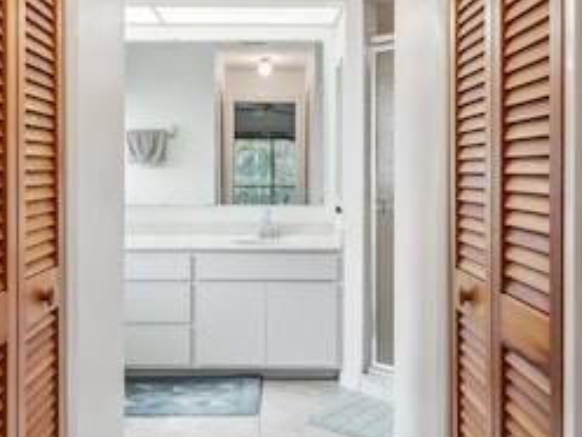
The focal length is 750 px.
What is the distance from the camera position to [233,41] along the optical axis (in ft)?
14.7

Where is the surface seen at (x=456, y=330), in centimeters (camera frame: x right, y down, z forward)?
(39, 26, 181)

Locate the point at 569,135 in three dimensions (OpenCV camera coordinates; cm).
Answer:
(39, -12, 107)

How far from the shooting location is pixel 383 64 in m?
3.91

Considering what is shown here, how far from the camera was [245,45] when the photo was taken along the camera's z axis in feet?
14.8

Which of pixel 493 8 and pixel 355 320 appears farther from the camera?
pixel 355 320

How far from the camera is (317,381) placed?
416cm

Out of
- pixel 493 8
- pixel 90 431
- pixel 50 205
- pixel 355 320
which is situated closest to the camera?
pixel 493 8

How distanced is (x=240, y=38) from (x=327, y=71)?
0.57 meters

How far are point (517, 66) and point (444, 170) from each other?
520mm

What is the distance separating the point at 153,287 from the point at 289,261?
0.75m

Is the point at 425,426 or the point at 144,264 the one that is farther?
the point at 144,264

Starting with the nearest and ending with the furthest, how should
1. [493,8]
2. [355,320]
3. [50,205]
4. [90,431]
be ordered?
1. [493,8]
2. [50,205]
3. [90,431]
4. [355,320]

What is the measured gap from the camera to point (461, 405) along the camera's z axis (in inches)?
70.1

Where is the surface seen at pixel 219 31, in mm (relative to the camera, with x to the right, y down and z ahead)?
(-432, -1128, 4446)

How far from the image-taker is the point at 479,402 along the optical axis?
64.0 inches

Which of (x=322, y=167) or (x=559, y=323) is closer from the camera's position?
(x=559, y=323)

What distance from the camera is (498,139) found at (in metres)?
1.40

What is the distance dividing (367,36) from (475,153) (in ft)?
7.82

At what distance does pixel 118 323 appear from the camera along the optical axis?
2349 millimetres

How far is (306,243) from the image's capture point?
4.19 meters

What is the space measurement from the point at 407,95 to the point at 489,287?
0.93 meters

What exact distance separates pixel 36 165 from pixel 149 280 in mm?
2563
